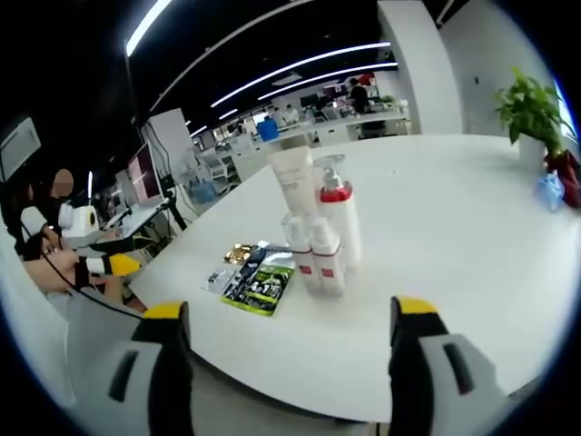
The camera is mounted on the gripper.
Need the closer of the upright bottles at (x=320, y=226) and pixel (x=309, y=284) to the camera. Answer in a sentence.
The upright bottles at (x=320, y=226) and pixel (x=309, y=284) differ in depth, and the closer of them is the upright bottles at (x=320, y=226).
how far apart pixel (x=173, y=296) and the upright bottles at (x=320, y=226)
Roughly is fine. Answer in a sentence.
As the crow flies, pixel (x=173, y=296) to the upright bottles at (x=320, y=226) is 0.36 m.
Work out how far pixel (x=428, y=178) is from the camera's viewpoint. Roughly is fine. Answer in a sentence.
Pixel (x=428, y=178) appears at a camera distance of 0.41 m.
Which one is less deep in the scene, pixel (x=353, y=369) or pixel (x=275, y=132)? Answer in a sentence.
Of pixel (x=353, y=369) and pixel (x=275, y=132), the shallower in depth is pixel (x=353, y=369).
